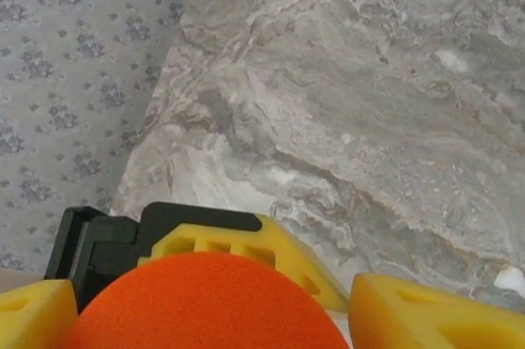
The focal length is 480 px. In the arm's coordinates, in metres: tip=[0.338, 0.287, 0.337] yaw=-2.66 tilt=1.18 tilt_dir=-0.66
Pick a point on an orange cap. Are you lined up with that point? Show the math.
Orange cap: pixel (199, 332)
Spot straight below the gripper: (213, 300)
Gap right in the image ≈ 0.009 m, ignoring height (the point only appears left of the landing spot because of the viewpoint)
Gap up in the image ≈ -0.008 m
Image right, in the arm's axes = (cos(yaw), sin(yaw)) = (cos(-2.66), sin(-2.66)) = (-0.886, -0.463)
Image up, in the arm's axes = (-sin(yaw), cos(yaw)) = (0.463, -0.886)
Move = gap right × image right + gap up × image up = 0.009 × (-0.886, -0.463) + (-0.008) × (0.463, -0.886) = (-0.012, 0.003) m
New position = tip + move = (0.338, 0.287) + (-0.012, 0.003) = (0.326, 0.290) m
Length of the move = √((-0.012)² + 0.003²) = 0.012 m
Lined up (within 0.02 m)? 0.012 < 0.02, so yes
